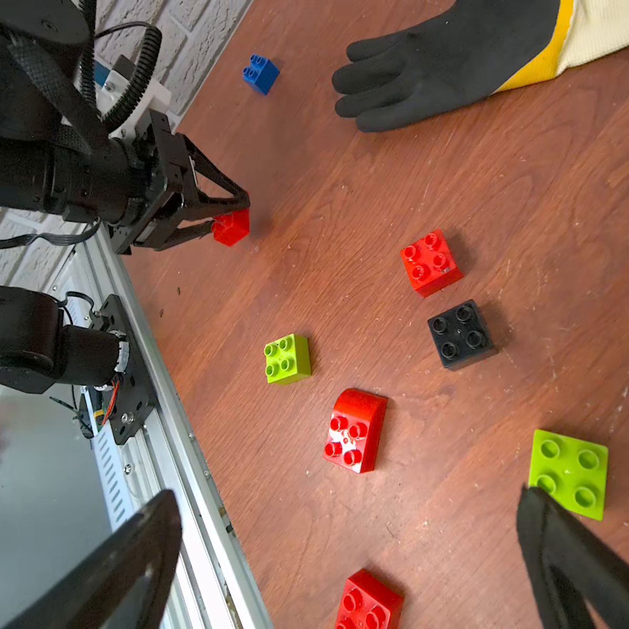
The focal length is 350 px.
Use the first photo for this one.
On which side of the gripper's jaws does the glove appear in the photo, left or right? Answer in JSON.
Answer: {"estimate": "right"}
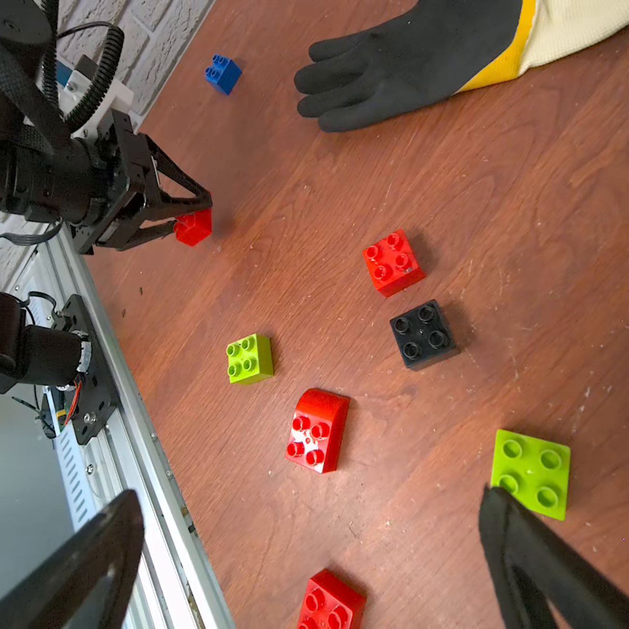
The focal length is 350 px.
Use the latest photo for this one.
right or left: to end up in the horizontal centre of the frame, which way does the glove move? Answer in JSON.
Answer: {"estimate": "left"}
